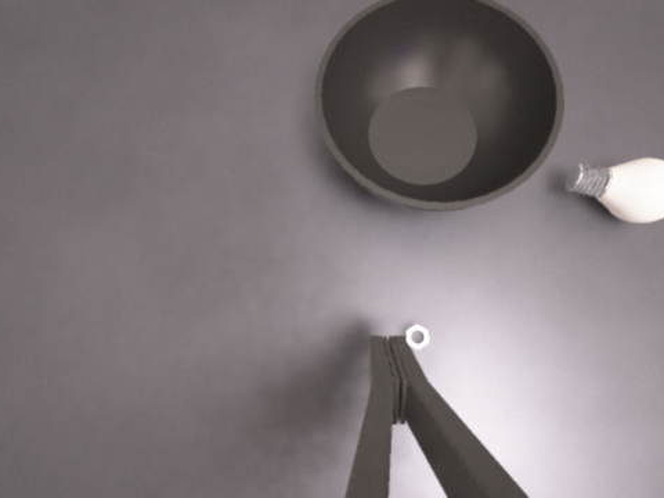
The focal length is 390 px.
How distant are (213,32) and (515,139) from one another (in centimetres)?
17.9

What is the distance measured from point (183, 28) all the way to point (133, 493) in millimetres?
247

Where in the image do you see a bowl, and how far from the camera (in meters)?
[439,101], 0.207 meters

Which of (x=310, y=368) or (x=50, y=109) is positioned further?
(x=50, y=109)

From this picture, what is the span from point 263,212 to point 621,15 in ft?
0.75

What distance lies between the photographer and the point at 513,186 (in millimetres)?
156

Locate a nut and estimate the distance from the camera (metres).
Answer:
[423,332], 0.181 metres

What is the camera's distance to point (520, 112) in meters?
0.18

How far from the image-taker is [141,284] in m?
0.20

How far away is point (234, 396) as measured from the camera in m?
0.18

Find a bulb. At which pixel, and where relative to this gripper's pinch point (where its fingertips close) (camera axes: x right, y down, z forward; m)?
(631,188), offset (0.111, -0.068, 0.018)

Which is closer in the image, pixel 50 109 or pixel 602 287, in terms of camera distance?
pixel 602 287

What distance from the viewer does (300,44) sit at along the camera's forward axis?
0.22m

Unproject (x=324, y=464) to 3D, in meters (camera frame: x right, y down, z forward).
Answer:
(-0.003, 0.098, 0.176)

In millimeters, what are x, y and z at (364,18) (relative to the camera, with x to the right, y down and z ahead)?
(15, -106, 178)

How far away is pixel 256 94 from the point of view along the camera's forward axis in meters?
0.22

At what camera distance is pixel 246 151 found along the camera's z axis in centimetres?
21.0

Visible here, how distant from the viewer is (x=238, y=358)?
0.615 feet

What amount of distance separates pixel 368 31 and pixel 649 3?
6.65 inches

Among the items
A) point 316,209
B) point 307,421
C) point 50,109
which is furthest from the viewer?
point 50,109
